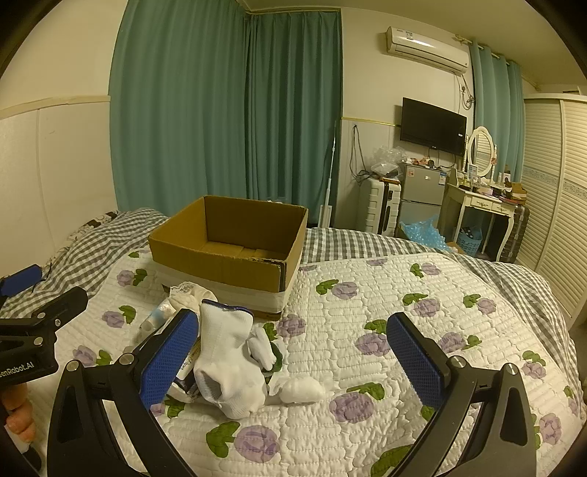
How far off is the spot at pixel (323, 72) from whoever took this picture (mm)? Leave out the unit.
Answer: 1645
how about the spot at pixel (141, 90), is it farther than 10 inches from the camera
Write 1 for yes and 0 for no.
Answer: 1
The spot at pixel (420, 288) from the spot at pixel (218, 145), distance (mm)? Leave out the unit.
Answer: 1647
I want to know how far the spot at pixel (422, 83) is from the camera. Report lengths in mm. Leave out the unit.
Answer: 1450
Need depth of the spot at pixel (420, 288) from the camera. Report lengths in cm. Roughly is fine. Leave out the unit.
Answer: 35
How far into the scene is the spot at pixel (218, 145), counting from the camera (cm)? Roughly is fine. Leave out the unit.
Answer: 152
